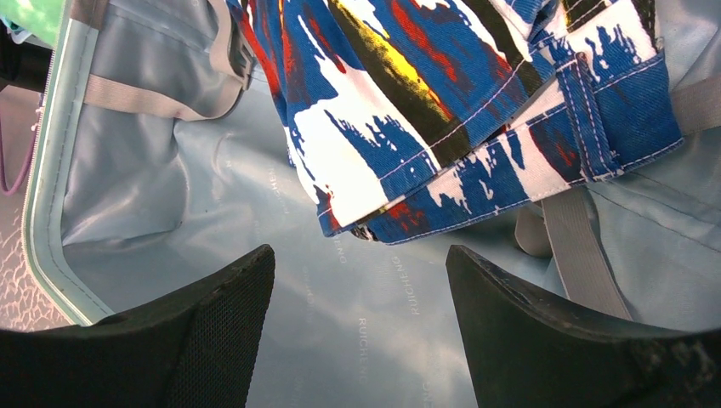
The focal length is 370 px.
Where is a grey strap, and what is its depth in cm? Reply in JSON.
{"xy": [587, 276], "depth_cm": 18.0}
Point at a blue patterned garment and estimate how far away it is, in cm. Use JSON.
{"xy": [469, 105], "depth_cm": 19.1}
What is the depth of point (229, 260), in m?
0.331
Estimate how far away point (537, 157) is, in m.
0.186
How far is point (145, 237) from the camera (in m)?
0.347
